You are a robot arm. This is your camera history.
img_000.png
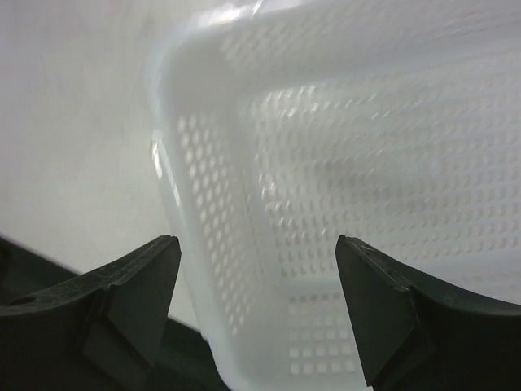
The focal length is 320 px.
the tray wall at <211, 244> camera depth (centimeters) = 24.3
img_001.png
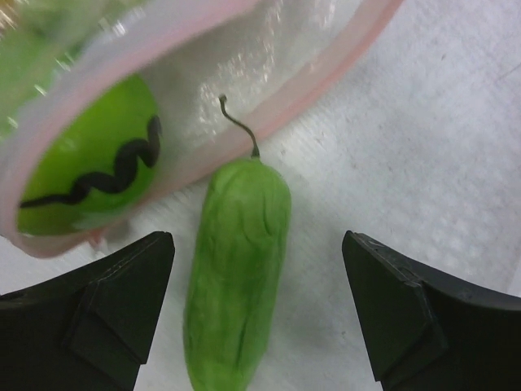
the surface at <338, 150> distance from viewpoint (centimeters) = 17.6
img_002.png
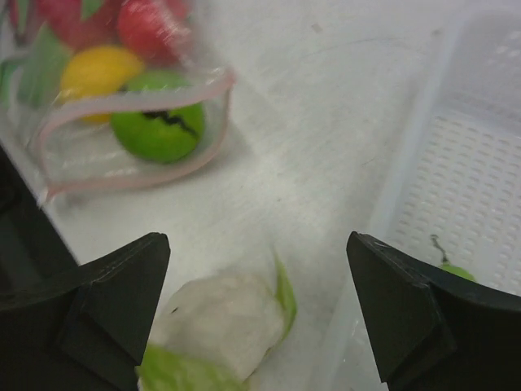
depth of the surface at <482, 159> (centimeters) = 31.1
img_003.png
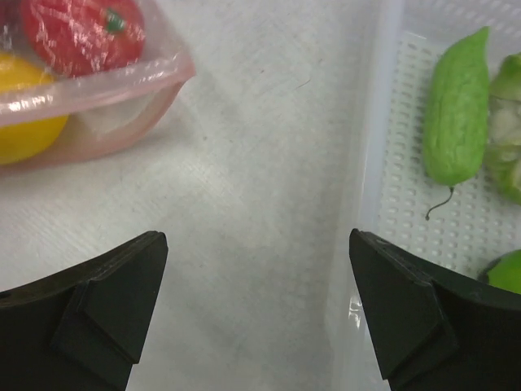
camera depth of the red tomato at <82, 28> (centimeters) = 18.8
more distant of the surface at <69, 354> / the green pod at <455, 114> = green pod at <455, 114>
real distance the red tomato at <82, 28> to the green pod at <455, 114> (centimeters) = 26.3
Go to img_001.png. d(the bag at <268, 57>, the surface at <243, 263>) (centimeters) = 10.8
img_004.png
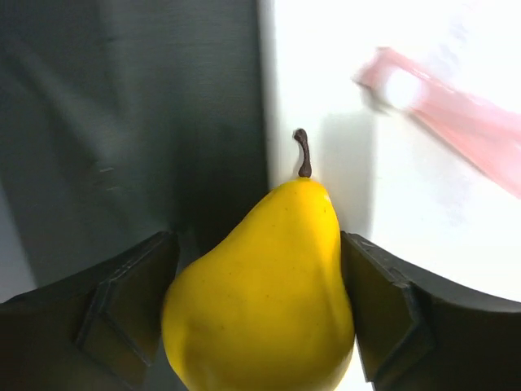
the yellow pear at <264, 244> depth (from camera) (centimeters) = 12.0
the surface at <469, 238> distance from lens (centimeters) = 14.8
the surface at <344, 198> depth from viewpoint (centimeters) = 14.6
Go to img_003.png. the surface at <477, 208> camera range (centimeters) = 29.2
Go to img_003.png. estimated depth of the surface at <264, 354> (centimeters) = 23.8
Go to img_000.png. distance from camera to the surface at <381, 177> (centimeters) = 28.6
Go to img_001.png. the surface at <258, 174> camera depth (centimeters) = 14.4
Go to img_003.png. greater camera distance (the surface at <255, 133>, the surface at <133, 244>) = surface at <255, 133>
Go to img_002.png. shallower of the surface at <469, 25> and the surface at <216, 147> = surface at <469, 25>
